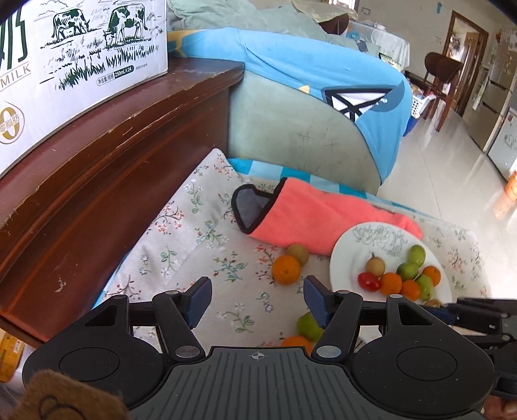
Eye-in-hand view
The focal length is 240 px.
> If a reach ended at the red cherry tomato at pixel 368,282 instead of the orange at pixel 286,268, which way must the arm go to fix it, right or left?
Left.
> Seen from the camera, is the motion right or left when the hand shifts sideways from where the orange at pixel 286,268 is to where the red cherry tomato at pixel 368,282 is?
Right.
